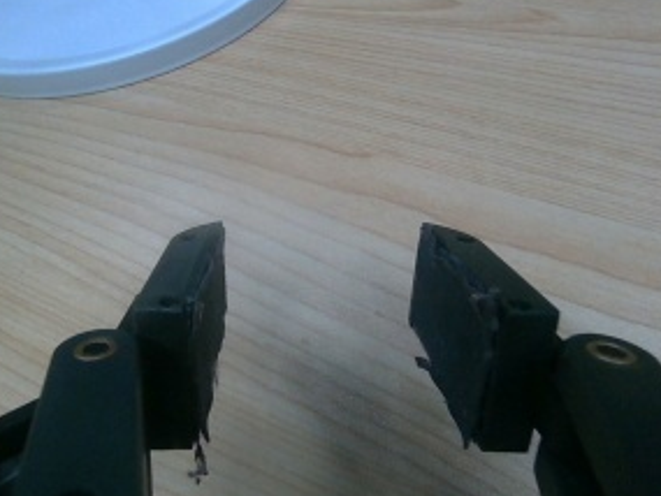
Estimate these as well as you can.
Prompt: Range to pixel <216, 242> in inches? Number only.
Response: 3.7

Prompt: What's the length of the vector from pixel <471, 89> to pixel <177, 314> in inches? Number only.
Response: 5.8

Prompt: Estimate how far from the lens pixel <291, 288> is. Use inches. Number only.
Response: 5.6

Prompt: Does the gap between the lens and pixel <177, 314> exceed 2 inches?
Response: yes

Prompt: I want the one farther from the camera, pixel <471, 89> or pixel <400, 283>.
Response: pixel <471, 89>

